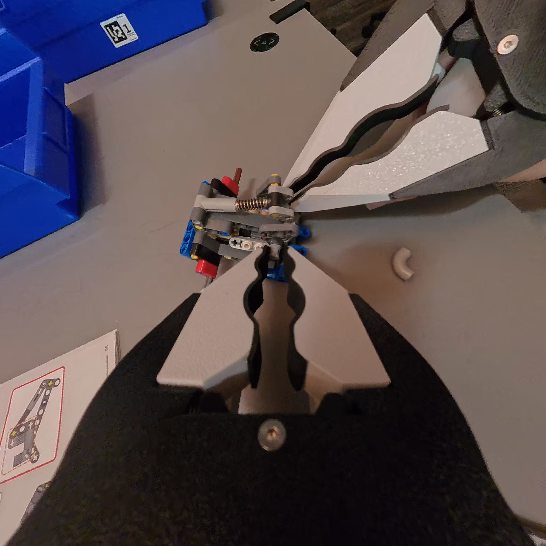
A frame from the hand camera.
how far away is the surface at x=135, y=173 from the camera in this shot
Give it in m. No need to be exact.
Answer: 0.24 m.
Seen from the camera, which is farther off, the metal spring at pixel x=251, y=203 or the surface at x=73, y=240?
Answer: The surface at x=73, y=240.
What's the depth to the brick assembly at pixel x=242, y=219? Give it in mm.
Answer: 139 mm.
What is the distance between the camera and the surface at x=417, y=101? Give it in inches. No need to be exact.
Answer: 4 in.
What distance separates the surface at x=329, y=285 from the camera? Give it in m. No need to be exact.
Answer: 0.10 m.
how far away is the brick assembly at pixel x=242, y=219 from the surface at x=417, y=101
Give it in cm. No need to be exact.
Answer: 10 cm.
